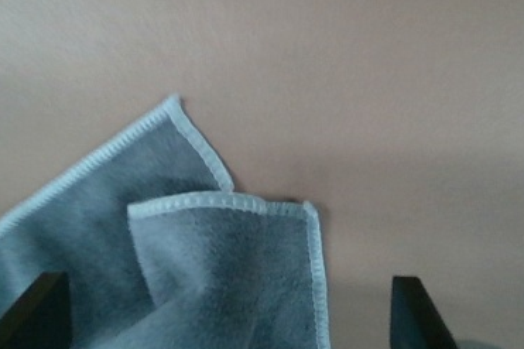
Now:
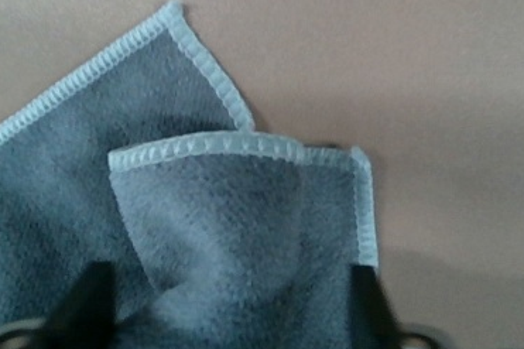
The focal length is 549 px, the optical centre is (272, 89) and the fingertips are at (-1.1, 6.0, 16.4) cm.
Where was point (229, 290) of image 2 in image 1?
[211, 300]
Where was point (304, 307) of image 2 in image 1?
[272, 323]
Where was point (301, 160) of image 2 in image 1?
[263, 211]
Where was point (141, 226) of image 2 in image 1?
[150, 259]
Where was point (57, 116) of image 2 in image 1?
[87, 181]
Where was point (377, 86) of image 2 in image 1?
[323, 155]
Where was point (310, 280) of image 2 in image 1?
[276, 302]
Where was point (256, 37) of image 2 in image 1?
[234, 120]
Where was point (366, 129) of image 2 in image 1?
[315, 187]
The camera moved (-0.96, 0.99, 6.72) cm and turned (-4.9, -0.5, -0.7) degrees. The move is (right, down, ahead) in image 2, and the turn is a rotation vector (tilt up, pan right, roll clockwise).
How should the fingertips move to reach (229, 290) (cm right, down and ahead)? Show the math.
Match in image 1: (211, 300)
Lens distortion: small
Corrected for the turn = (211, 300) rotated by (4.9, 0.5, 0.7) degrees = (215, 247)
Disparity in y = 247 − 290 = -43 px
Pixels from centre = 247 − 89 = 158 px
Depth = (focal length × move down − pixels from centre × move ahead) ÷ disparity = (549 × 0.99 − 158 × 6.72) ÷ (-43) = (543.51 − 1061.76) ÷ (-43) = -518.25 ÷ (-43) = 12.1 cm
Right of the camera = (x − centre x) × depth ÷ focal length = (229 − 272) × 12.1 ÷ 549 = -0.9 cm
Down from the camera = (y − centre y) × depth ÷ focal length = (290 − 89) × 12.1 ÷ 549 = 4.4 cm
From the fingertips = (right, down, depth) − fingertips = (-0.9, 4.4, 12.1) − (-1.1, 6.0, 16.4) = (0.2, -1.6, -4.3) cm
Would the fingertips close on that exact spot? no
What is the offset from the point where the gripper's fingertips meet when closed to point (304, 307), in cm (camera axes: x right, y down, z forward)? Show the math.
Match in image 1: (272, 323)
Lens distortion: small
Corrected for the turn = (272, 323) rotated by (4.9, 0.5, 0.7) degrees = (274, 269)
Disparity in y = 269 − 307 = -38 px
Pixels from centre = 269 − 89 = 180 px
Depth = (focal length × move down − pixels from centre × move ahead) ÷ disparity = (549 × 0.99 − 180 × 6.72) ÷ (-38) = (543.51 − 1209.6) ÷ (-38) = -666.09 ÷ (-38) = 17.5 cm
Right of the camera = (x − centre x) × depth ÷ focal length = (304 − 272) × 17.5 ÷ 549 = 1.0 cm
Down from the camera = (y − centre y) × depth ÷ focal length = (307 − 89) × 17.5 ÷ 549 = 6.9 cm
From the fingertips = (right, down, depth) − fingertips = (1.0, 6.9, 17.5) − (-1.1, 6.0, 16.4) = (2.1, 0.9, 1.1) cm
Would the fingertips close on that exact spot? maybe
